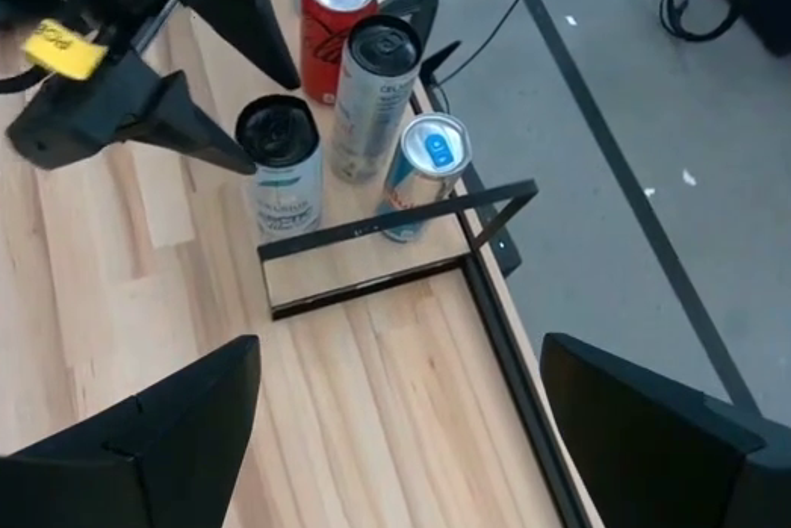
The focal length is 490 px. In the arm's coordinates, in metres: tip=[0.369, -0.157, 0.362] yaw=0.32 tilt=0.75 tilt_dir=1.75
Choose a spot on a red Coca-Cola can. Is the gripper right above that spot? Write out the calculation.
Red Coca-Cola can: at (319, 77)
Spot straight below the gripper: (321, 435)
Offset right in the image ~ -0.017 m
Offset up in the image ~ 0.315 m
Image right, in the arm's axes = (cos(yaw), sin(yaw)) = (cos(0.32), sin(0.32)) = (0.949, 0.315)
Image up, in the arm's axes = (-sin(yaw), cos(yaw)) = (-0.315, 0.949)
Move = offset right * image right + offset up * image up = -0.017 * (0.949, 0.315) + 0.315 * (-0.315, 0.949) = (-0.115, 0.294) m
Target = tip + move = (0.369, -0.157) + (-0.115, 0.294) = (0.254, 0.137) m
Length of the move = sqrt((-0.115)**2 + 0.294**2) = 0.316 m
Lined up (within 0.02 m)? 0.316 >= 0.02, so no
